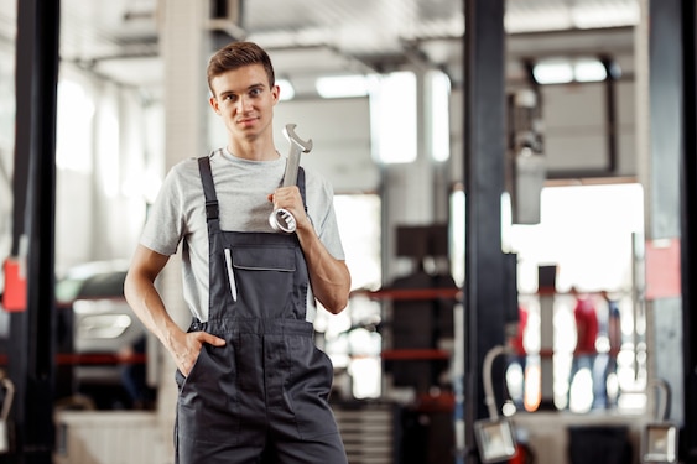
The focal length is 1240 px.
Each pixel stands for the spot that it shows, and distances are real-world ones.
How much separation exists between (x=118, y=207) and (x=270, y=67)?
14281mm

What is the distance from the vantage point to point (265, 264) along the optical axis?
172cm

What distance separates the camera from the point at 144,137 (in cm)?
1576

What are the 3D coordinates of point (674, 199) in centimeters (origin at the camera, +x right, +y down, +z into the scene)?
(109, -11, 416)

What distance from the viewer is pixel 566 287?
49.1ft

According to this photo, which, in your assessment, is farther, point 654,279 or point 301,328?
point 654,279

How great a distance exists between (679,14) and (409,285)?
681 cm

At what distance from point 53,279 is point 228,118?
9.37 feet

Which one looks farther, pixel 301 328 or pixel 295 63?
pixel 295 63

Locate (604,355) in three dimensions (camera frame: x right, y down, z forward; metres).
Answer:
(2.50, 1.21, 12.08)

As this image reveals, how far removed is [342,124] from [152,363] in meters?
6.93

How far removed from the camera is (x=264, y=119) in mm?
1683

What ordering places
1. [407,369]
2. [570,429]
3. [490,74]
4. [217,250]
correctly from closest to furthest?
[217,250] → [490,74] → [570,429] → [407,369]

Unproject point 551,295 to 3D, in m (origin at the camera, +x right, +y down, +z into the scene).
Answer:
(1.73, 0.54, 10.54)

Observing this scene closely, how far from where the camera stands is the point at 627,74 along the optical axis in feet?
47.0

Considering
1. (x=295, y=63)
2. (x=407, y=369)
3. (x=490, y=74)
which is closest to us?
(x=490, y=74)

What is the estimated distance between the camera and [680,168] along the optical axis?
414cm

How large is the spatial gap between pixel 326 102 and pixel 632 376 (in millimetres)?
4868

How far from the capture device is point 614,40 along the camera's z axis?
13.7 m

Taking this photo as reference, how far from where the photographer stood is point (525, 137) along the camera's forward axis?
8.15 m

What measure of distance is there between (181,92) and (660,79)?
451 cm

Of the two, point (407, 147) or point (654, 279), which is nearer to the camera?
point (654, 279)

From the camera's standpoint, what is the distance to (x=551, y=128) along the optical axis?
574 inches
